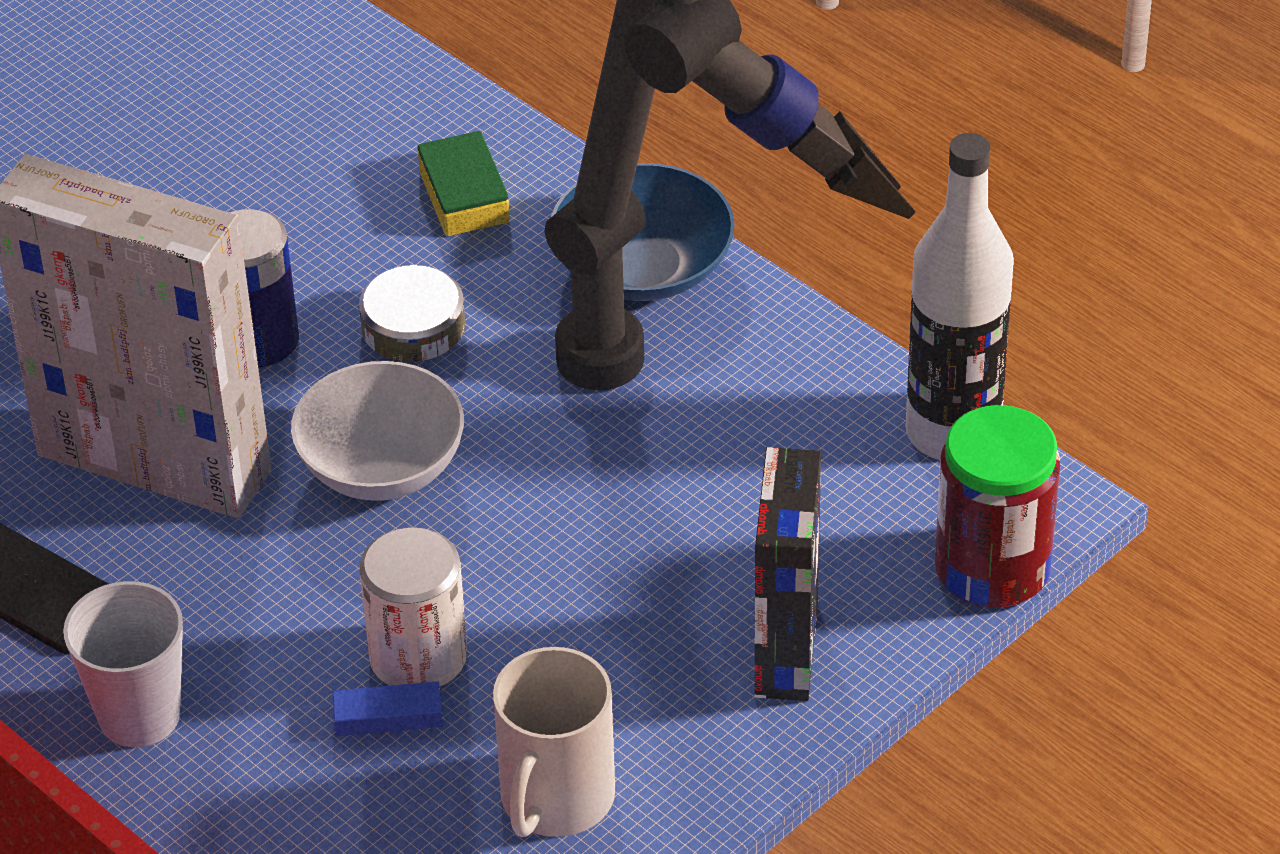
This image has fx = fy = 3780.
Q: How far is the spot at <255, 469> from me, looking through this camera? No need to be exact.
A: 296 centimeters or so.
Q: what depth is the cup at <129, 659> at
No need to be exact.
A: About 282 centimeters.
Q: What distance is there between the jar at <997, 506> and the can at <412, 313>? No need to be exact.
A: I get 54 centimeters.
Q: I want the one farther from the camera, the spot at <107, 425> or the spot at <834, 46>.
A: I'd go with the spot at <834, 46>.
Q: Along the viewing direction, how far away is the sponge at <463, 183>? No need to be exact.
A: Roughly 317 centimeters.
Q: Give me the depth of the jar at <997, 506>. No need to be exact.
A: Somewhere near 279 centimeters.
Q: How far away from the viewer does the can at <412, 313> sit? No need to be exact.
A: 306 centimeters.
Q: what is distance of the spot at <556, 726> to the camera
No need to be exact.
A: Maybe 277 centimeters.
